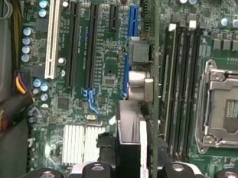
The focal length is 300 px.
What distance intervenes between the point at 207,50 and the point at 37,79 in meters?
0.181

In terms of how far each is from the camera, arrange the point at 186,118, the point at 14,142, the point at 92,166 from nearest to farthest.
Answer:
1. the point at 92,166
2. the point at 14,142
3. the point at 186,118

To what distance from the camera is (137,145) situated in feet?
0.386

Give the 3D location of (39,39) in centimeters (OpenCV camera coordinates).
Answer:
(-8.3, -5.2, 30.9)

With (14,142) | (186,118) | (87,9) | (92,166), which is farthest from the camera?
(186,118)

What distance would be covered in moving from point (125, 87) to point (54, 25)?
97mm

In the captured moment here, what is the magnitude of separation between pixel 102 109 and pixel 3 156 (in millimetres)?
116

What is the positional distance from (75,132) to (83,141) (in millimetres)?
13

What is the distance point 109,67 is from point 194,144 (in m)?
0.124

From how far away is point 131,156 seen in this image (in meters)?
0.117

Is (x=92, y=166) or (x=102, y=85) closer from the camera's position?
(x=92, y=166)

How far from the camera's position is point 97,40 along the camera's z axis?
1.027 ft

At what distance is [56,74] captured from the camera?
314 millimetres

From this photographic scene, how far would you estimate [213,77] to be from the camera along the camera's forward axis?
32.1 centimetres

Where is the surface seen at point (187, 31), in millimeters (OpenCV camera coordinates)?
(71, -61, 310)

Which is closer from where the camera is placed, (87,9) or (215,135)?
(87,9)

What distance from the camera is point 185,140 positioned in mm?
331

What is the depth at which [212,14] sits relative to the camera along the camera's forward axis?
0.314m

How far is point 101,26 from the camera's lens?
12.24 inches

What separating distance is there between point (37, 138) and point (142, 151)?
9.06 inches

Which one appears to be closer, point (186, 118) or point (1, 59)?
point (1, 59)

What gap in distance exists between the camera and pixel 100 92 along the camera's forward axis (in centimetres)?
32.1

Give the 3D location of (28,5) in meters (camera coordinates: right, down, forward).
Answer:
(-0.094, -0.087, 0.305)
